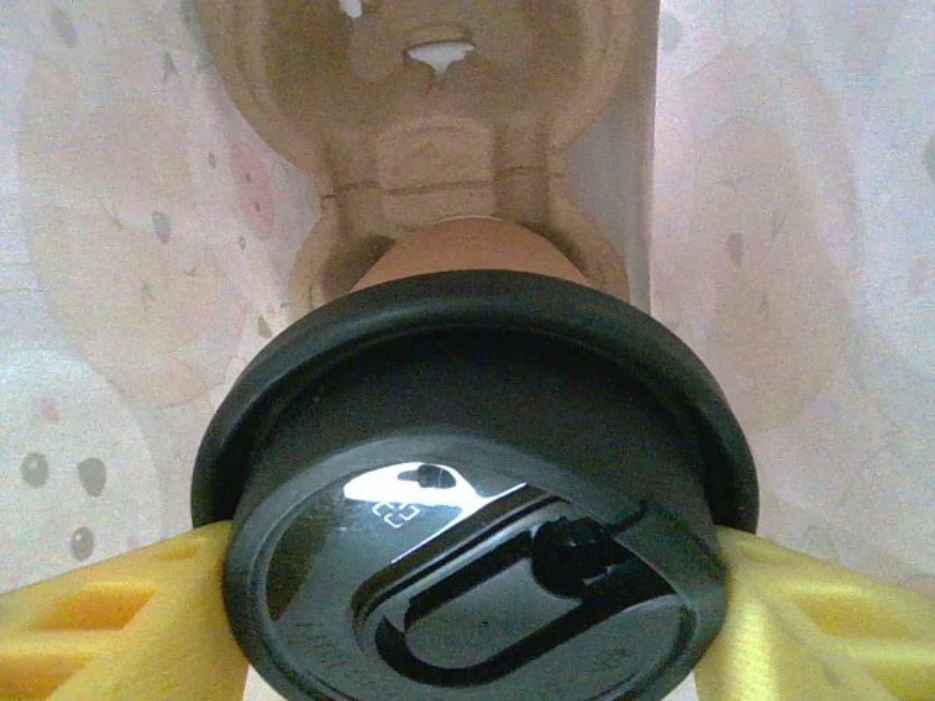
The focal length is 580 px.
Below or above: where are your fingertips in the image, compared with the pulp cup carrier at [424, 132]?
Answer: In the image, the fingertips are below the pulp cup carrier at [424, 132].
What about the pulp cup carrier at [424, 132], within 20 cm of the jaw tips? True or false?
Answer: true
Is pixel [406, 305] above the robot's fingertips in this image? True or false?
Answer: True.
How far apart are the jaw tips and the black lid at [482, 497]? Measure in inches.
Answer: 1.2 in away.
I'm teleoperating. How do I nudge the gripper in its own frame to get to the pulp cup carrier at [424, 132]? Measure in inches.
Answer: It's 0.5 in to the left, 2.2 in up and 3.7 in forward in the gripper's frame.
